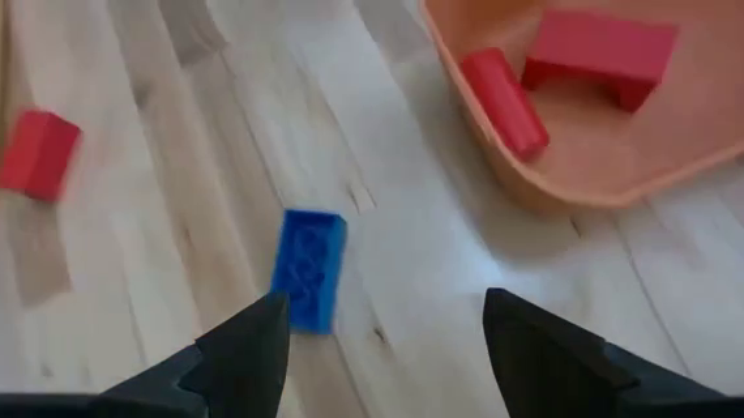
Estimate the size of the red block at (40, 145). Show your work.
Actual span ≈ 6.1 cm
Opposite edges: (25, 193), (51, 113)
Span in pixels = sqrt((51 - 25)^2 + (193 - 113)^2) = 84 px
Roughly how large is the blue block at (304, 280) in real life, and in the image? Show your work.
Actual span ≈ 6.4 cm
Opposite edges: (297, 329), (316, 211)
Span in pixels = sqrt((316 - 297)^2 + (329 - 211)^2) = 120 px
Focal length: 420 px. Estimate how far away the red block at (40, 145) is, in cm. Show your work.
Depth = focal length * actual span / span in pixels = 420 * 6.1 / 84 = 30.5 cm
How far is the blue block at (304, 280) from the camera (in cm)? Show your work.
Depth = focal length * actual span / span in pixels = 420 * 6.4 / 120 = 22.4 cm
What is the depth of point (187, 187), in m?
0.290
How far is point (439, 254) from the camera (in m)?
0.235
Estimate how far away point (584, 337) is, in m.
0.077
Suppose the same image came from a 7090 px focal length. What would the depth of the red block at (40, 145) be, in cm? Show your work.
Depth = focal length * actual span / span in pixels = 7090 * 6.1 / 84 = 514.9 cm
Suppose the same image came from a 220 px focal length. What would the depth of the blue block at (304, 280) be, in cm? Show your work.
Depth = focal length * actual span / span in pixels = 220 * 6.4 / 120 = 11.7 cm
